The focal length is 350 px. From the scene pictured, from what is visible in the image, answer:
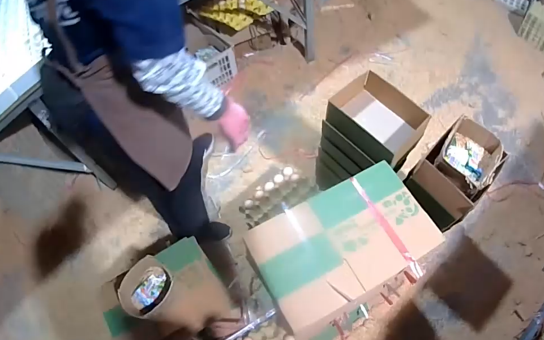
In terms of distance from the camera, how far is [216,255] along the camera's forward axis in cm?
134.7

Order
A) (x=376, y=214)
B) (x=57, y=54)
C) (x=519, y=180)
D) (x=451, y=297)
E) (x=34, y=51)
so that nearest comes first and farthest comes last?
1. (x=57, y=54)
2. (x=376, y=214)
3. (x=34, y=51)
4. (x=451, y=297)
5. (x=519, y=180)

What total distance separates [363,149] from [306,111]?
0.830 meters

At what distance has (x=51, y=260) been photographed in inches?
63.02

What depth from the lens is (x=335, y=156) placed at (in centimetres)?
111.7

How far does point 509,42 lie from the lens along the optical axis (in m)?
1.851

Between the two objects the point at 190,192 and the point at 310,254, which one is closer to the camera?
the point at 310,254

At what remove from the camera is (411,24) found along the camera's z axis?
1.992 meters

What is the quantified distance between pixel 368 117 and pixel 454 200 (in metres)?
0.356

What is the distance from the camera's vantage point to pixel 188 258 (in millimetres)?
1164

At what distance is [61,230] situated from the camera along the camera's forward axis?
1611mm

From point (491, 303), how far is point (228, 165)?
135.5 cm

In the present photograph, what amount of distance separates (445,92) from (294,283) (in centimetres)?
149.3

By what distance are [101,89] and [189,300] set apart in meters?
0.761

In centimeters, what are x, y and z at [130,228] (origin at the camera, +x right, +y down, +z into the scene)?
(-67.4, 26.9, 153.7)

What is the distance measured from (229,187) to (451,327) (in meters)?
1.164

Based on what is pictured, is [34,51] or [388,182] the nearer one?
[388,182]

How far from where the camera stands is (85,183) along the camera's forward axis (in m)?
1.673

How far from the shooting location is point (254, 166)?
5.288 feet

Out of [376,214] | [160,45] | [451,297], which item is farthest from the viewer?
[451,297]

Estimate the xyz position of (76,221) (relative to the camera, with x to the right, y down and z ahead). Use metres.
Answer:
(-1.044, 0.258, 1.620)

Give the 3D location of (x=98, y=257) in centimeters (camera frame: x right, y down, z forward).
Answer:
(-86.9, 41.8, 153.0)

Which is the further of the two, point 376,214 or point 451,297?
point 451,297
